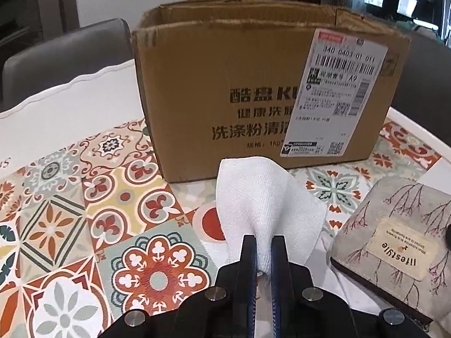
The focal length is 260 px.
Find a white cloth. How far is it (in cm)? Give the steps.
Pixel: (260, 202)
Edges: (216, 199), (319, 233)
Apparent size = √((319 - 216)² + (233 - 199)²) = 108 px
True size ≈ 6.3 cm
Distance = focal length × true size / apparent size = 260 × 6.3 / 108 = 15.2 cm
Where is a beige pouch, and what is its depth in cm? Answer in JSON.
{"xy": [390, 246], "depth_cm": 15.6}
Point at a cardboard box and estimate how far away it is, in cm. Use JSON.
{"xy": [219, 68], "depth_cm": 17.3}
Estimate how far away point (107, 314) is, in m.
0.148
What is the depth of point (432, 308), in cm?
12.2
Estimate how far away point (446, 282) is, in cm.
12.4
